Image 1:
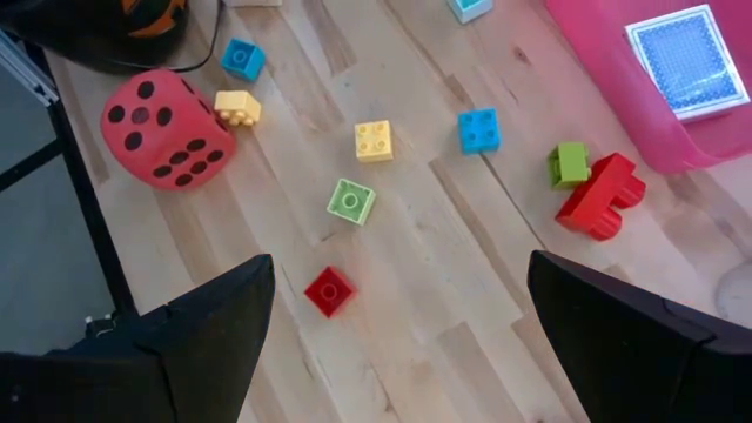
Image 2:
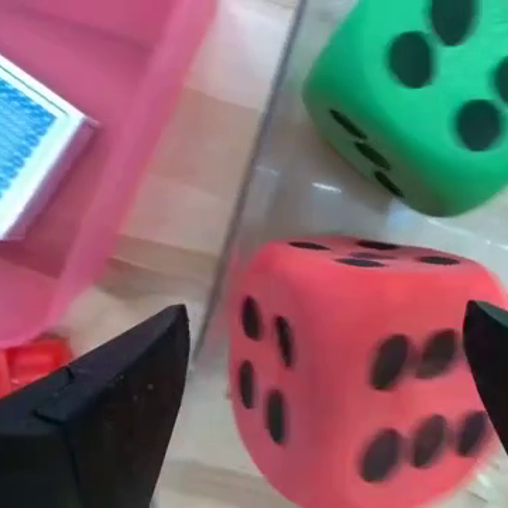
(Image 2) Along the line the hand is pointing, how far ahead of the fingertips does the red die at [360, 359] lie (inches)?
Roughly 0.7 inches.
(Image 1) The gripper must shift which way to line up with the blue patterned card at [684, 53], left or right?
The answer is right.
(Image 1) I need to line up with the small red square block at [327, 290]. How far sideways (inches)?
About 2.0 inches left, I think.
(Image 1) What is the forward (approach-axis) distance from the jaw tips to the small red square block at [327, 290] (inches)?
About 7.3 inches.
